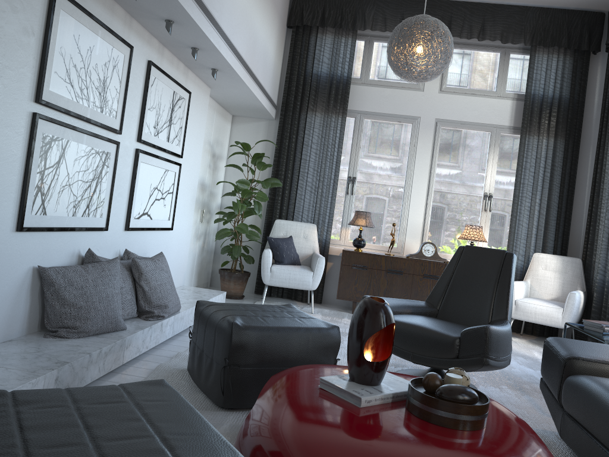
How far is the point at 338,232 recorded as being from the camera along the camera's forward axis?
18.5 ft

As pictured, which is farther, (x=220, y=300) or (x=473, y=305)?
(x=220, y=300)

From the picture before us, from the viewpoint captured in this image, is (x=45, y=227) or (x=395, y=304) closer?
(x=45, y=227)

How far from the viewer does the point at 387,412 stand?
157 centimetres

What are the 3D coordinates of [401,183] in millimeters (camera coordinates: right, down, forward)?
(1025, -252, 5589)

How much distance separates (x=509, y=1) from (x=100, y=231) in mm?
4567

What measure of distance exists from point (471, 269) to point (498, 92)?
9.39ft

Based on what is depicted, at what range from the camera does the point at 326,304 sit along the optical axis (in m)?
5.50

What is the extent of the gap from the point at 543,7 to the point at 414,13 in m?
1.28

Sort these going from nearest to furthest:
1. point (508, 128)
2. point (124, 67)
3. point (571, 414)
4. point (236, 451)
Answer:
point (236, 451)
point (571, 414)
point (124, 67)
point (508, 128)

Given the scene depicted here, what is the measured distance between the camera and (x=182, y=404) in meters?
1.26

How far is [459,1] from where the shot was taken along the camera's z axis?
5.41 metres

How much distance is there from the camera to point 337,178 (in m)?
5.51

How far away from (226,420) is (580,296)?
3644 mm

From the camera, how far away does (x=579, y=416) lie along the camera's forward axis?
2084mm

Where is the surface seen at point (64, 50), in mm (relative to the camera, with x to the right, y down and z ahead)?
(-1108, -725, 2433)

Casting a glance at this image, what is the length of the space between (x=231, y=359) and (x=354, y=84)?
4.05m

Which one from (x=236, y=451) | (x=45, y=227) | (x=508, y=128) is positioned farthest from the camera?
(x=508, y=128)

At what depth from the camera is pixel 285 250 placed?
199 inches

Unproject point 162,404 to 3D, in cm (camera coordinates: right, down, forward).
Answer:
(-33, 46, 123)

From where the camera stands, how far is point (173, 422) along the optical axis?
3.75 feet

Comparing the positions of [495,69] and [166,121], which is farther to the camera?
[495,69]

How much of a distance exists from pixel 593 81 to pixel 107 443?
5.78 metres
